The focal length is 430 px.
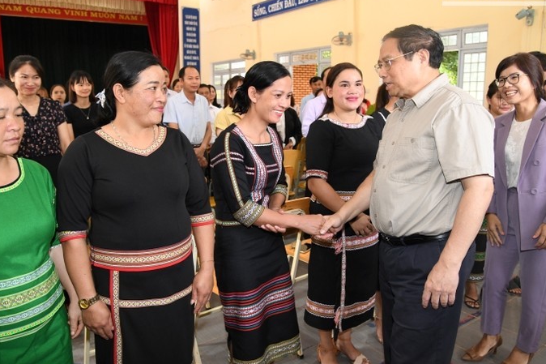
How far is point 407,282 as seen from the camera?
1606 mm

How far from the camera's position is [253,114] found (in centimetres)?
187

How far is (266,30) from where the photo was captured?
9407mm

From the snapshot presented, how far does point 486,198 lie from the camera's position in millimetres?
1405

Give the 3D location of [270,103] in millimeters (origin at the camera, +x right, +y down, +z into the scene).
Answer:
(-9, -333, 1820)

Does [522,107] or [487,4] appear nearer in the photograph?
[522,107]

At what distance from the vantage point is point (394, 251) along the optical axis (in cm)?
165

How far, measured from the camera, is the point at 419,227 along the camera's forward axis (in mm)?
1546

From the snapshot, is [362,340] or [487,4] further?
[487,4]

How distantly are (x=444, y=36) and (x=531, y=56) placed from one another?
452 cm

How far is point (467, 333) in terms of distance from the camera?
287cm

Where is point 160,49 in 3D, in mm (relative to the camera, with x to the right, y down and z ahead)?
(-3283, -3887, 12450)

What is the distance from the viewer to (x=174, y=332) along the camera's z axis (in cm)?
152

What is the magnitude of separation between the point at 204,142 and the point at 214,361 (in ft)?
9.11

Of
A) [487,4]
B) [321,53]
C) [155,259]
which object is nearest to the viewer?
[155,259]

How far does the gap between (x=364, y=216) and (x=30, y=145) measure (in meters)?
2.29

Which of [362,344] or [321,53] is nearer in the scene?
[362,344]

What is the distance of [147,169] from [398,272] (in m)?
0.99

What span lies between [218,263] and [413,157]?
930 millimetres

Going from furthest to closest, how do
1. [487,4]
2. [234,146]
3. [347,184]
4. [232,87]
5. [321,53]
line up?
[321,53], [487,4], [232,87], [347,184], [234,146]

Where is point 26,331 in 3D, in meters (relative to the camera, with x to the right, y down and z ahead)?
(-0.75, 0.46, 1.30)

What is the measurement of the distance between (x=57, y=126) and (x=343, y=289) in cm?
228

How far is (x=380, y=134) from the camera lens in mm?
2381
